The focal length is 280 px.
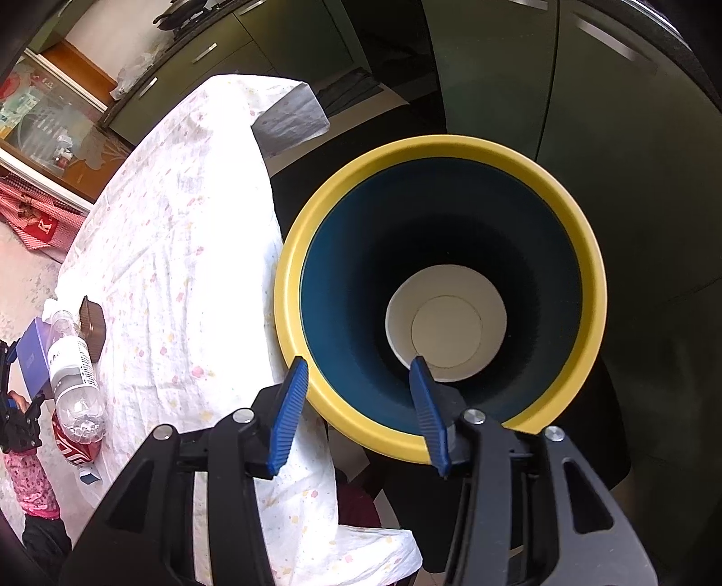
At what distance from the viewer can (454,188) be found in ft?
0.71

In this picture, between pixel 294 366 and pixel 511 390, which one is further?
pixel 511 390

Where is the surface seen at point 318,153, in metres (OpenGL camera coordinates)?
(-0.177, 0.644, -1.123)

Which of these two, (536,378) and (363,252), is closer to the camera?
(536,378)

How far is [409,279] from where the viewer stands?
1.054 ft

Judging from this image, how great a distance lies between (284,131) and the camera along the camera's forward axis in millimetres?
413

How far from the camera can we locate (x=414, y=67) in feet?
2.29

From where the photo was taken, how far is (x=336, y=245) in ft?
0.78

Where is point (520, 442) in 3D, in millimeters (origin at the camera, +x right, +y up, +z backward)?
(50, -45, -65)

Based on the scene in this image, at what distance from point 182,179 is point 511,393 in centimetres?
35.3

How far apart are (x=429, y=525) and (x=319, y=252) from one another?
91.0 cm

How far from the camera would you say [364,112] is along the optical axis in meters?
1.12

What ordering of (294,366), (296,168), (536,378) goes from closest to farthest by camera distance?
(294,366) < (536,378) < (296,168)

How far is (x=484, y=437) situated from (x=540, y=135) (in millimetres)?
611

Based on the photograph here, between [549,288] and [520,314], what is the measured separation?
62 millimetres

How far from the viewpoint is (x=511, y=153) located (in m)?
0.17

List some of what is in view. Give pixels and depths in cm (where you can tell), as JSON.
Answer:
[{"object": "yellow-rimmed trash bin", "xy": [587, 253], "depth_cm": 13.5}, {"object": "box", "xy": [34, 356]}, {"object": "white paper cup", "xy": [447, 325], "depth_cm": 31.2}]

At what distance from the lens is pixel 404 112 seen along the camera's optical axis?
1.03m
